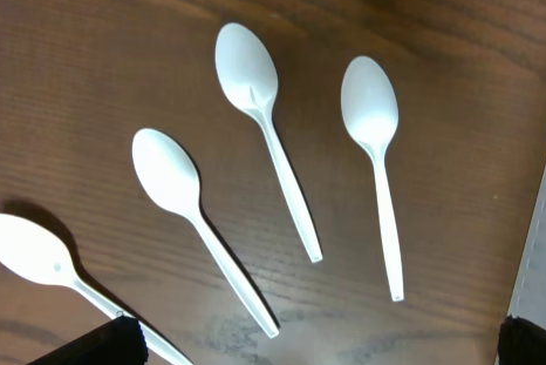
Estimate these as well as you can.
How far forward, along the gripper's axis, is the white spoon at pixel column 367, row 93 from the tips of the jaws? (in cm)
18.8 centimeters

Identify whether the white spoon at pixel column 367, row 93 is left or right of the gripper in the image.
right

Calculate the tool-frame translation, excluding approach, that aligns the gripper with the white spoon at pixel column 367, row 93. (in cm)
3.4 centimeters right, then 2.7 centimeters up

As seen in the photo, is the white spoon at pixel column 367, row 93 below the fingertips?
no

